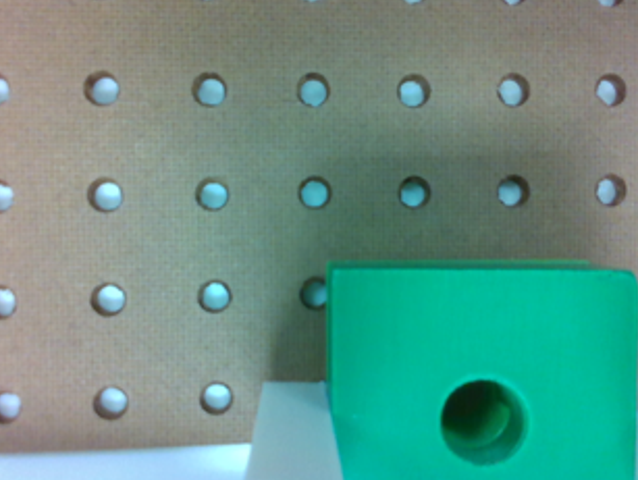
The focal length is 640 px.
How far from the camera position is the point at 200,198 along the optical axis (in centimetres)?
15.3

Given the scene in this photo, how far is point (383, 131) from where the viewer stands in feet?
0.506

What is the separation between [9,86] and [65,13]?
2.1 centimetres

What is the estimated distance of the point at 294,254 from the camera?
0.153m

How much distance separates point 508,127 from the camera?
0.157 meters

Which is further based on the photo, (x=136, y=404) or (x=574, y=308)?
(x=136, y=404)

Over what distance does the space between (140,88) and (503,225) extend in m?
0.093

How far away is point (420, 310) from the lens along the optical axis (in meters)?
0.120

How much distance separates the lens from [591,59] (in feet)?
0.518

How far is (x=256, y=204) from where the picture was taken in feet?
0.499

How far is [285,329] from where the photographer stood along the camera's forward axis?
154 millimetres

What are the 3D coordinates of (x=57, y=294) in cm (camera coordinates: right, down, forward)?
(-6.1, 1.3, 14.9)

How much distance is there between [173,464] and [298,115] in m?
0.088

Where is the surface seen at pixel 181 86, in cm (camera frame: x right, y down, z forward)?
(-3.2, -3.6, 15.0)

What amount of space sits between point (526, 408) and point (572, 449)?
1.2 cm

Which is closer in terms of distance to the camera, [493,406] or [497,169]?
[493,406]

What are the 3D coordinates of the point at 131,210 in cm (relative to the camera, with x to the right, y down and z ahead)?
(-4.4, -0.7, 15.0)

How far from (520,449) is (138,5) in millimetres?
126

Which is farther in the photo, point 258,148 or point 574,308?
point 258,148

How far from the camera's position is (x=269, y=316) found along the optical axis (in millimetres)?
153

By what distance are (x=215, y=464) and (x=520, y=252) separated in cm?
9.0
